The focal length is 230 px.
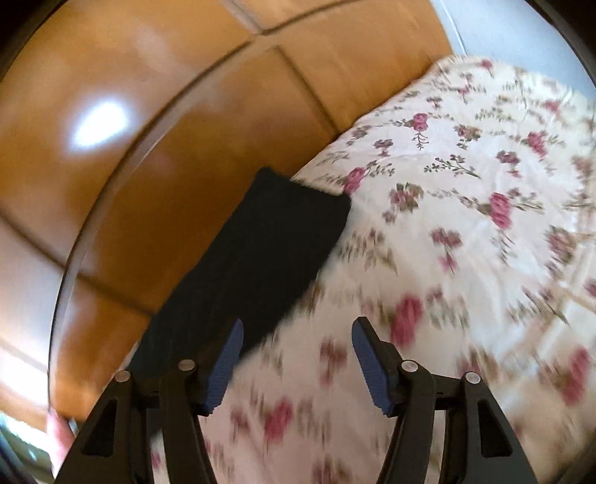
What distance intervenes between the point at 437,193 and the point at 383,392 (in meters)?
0.130

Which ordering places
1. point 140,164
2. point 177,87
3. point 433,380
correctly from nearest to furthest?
1. point 433,380
2. point 177,87
3. point 140,164

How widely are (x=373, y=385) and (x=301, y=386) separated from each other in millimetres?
62

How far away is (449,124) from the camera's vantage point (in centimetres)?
14.7

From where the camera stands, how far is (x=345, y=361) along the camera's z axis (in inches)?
4.57

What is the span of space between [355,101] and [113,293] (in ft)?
1.475

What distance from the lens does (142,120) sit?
171mm

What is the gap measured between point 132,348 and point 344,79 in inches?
21.13

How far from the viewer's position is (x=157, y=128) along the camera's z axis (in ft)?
0.607

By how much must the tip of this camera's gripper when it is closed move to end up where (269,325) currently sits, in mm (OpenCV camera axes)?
(-19, 12, 26)

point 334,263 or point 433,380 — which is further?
point 334,263

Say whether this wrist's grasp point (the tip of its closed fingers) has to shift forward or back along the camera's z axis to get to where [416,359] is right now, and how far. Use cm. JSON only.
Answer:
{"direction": "back", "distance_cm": 3.4}

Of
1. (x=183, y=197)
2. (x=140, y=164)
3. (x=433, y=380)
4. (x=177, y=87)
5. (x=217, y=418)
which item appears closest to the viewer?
(x=433, y=380)

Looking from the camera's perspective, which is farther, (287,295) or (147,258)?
(147,258)

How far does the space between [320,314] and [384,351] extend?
6.2 cm

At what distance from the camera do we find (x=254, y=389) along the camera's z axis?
13.6 centimetres

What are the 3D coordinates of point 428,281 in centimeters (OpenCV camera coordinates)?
(7.4, 1.4, 11.0)

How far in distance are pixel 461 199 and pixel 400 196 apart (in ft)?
0.148

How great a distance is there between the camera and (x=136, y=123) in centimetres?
16.9

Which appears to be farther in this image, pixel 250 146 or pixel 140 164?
pixel 250 146

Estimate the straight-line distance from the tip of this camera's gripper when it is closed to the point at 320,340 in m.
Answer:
0.020

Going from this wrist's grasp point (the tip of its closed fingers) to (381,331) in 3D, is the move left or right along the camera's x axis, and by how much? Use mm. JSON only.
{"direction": "right", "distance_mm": 46}

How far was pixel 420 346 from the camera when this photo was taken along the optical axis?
0.097m

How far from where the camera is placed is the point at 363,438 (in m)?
0.087

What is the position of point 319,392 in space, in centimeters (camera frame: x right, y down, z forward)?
(1.4, 7.9, 11.4)

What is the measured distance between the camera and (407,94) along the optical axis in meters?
0.202

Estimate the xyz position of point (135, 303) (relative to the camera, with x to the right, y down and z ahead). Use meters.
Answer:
(-0.243, 0.071, 0.280)
